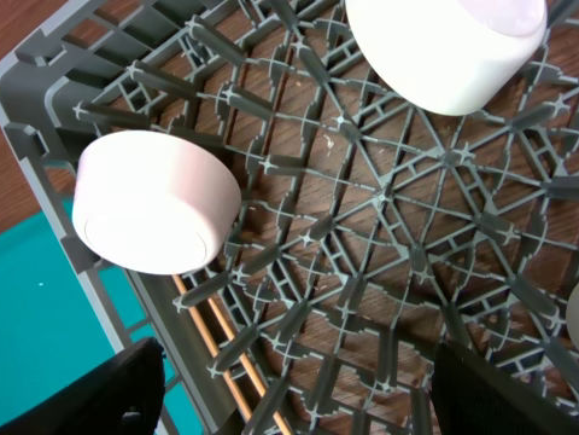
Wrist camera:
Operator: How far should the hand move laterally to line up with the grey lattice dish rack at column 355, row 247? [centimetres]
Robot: 4.7 to the right
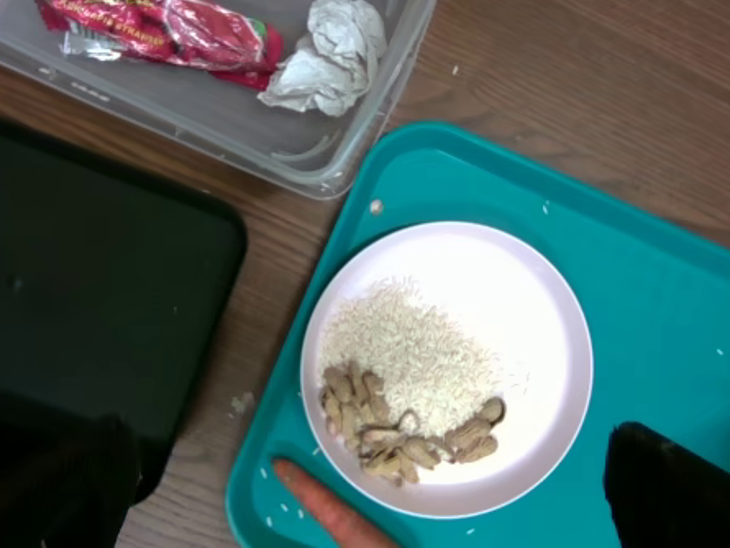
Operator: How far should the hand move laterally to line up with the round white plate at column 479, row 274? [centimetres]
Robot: 6.9 to the right
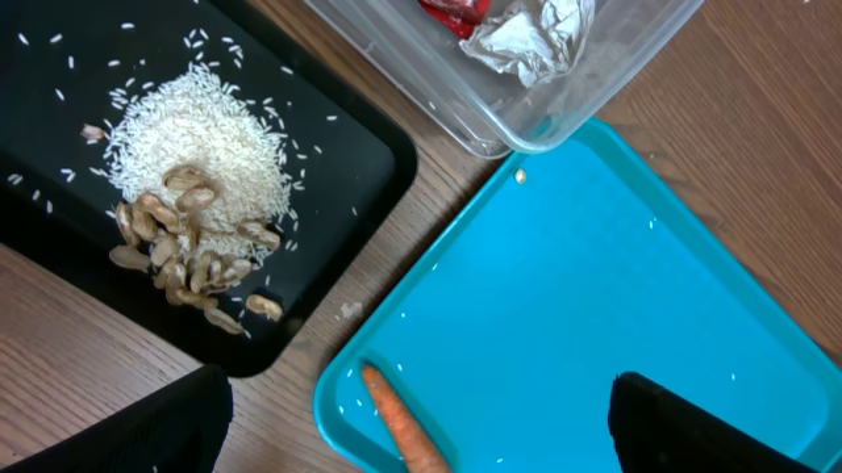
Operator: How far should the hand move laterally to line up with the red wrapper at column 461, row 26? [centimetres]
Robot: 2.5 to the right
